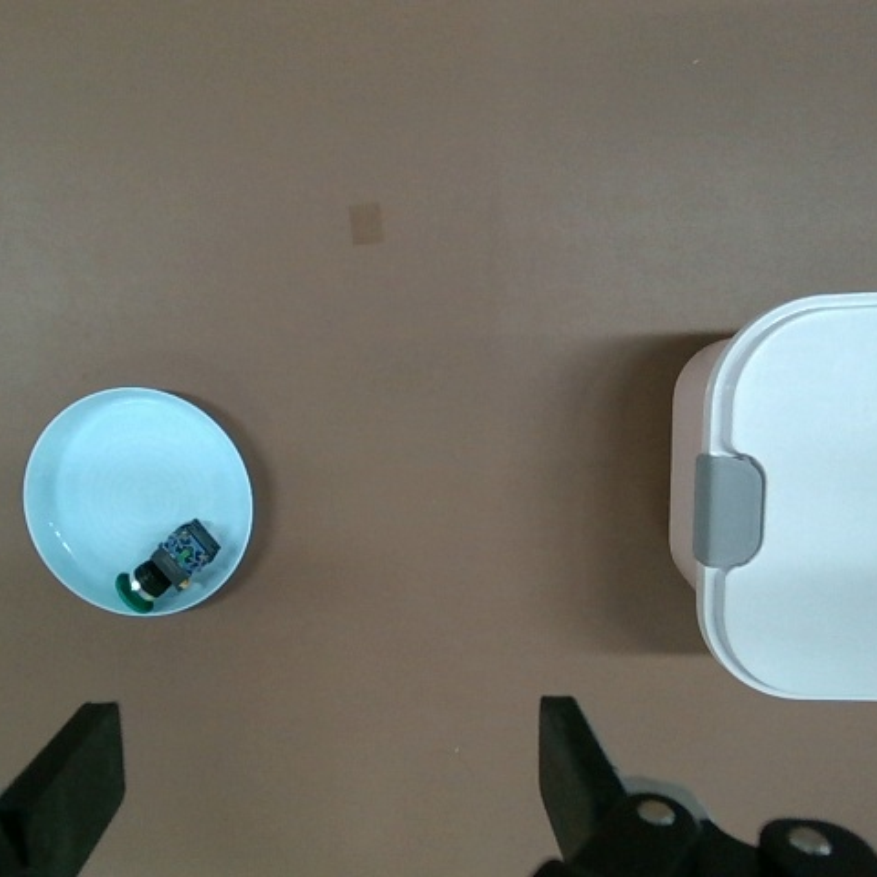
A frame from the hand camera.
Operator: how far to strafe and how far to raise or lower to aim at the light blue plate at pixel (132, 464)
(in centimeters) A rough figure will do.
Robot: Left: 19 cm, up: 1 cm
Operator: Along the gripper's pointing direction, how far is the fingertip plane from the light blue plate at pixel (132, 464)? (in centimeters) A rough figure will do.
Robot: 41 cm
